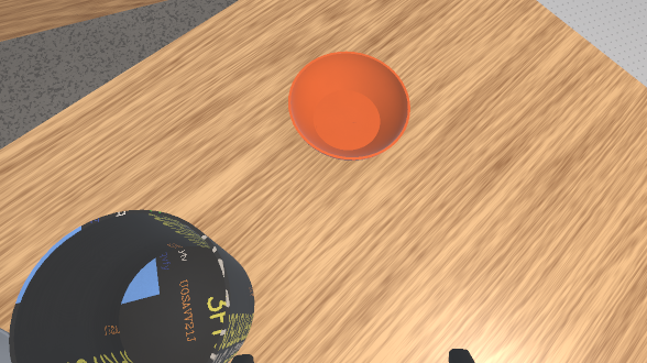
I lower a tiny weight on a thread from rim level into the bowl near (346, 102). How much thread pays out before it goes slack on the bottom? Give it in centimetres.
roughly 2.3 cm
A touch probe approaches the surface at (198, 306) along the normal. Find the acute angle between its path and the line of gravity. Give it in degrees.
roughly 0°
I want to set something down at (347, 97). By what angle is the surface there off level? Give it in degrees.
roughly 0°
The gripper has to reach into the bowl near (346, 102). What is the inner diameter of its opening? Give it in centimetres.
roughly 7.7 cm
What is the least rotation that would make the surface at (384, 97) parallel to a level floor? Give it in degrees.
roughly 52°
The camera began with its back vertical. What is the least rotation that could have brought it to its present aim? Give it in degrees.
roughly 72°
